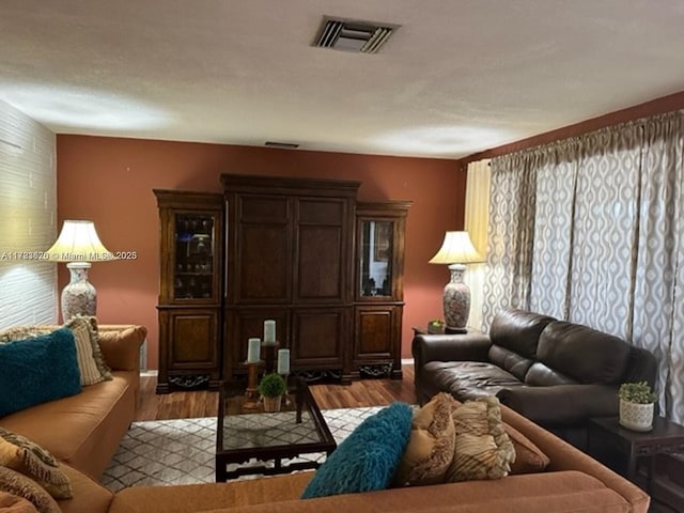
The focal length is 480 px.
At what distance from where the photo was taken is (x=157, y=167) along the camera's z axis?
4.82 m

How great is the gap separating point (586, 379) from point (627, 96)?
1.77m

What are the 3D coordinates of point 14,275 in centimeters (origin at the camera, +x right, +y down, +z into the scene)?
(-250, 14, 369)

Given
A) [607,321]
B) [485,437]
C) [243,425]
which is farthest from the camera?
[607,321]

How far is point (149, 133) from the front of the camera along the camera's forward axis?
177 inches

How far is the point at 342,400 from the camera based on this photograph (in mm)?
4332

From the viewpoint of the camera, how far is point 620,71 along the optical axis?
250cm

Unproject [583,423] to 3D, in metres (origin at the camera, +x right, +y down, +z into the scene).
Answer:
(1.40, 0.97, 2.79)

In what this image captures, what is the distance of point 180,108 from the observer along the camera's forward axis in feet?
11.6

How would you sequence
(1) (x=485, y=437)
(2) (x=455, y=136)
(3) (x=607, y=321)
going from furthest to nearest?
(2) (x=455, y=136) > (3) (x=607, y=321) > (1) (x=485, y=437)

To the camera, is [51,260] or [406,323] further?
[406,323]

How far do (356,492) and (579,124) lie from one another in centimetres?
336

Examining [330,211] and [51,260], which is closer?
[51,260]

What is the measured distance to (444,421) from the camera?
1.57 meters

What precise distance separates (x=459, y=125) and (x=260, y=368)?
7.98ft

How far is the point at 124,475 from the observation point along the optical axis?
2941mm

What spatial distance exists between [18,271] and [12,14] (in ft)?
7.82

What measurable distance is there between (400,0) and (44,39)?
169 centimetres

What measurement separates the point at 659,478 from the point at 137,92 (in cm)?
402

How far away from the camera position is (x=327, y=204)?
468cm

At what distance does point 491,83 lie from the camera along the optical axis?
9.14 ft

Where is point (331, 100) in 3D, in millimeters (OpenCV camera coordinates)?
(-68, -1038, 3217)
